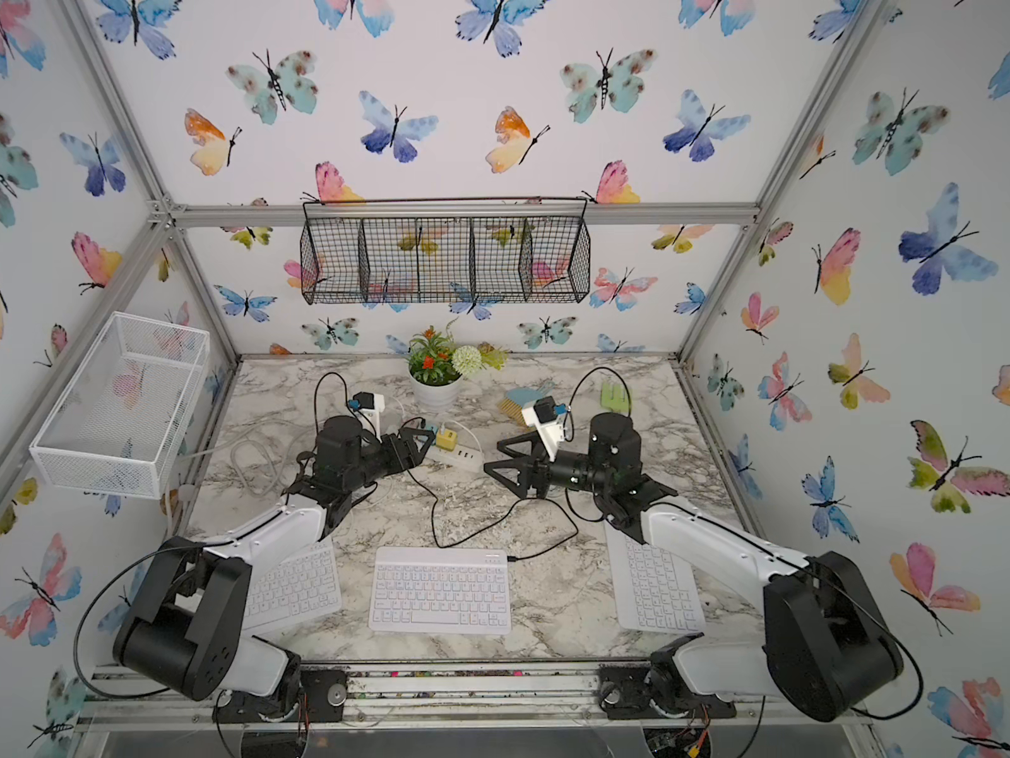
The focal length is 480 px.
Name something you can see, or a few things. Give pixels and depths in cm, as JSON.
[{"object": "potted artificial plant", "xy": [437, 368], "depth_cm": 100.6}]
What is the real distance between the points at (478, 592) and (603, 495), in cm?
32.5
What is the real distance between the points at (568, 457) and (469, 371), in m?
0.348
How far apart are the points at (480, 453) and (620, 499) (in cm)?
41.1
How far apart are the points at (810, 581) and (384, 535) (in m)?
0.663
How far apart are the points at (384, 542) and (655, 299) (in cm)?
84.3
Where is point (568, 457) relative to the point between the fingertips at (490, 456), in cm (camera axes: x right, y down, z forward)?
11.1, -0.6, -6.2
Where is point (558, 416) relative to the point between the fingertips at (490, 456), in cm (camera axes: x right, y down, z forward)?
9.4, -6.8, -7.1
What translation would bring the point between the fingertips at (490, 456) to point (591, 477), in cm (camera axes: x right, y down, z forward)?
13.4, 1.9, -10.2
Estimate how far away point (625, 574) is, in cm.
87.6
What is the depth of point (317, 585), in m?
0.862
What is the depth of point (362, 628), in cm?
82.2
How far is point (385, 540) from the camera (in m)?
0.925
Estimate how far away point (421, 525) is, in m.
0.941
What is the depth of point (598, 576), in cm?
88.1
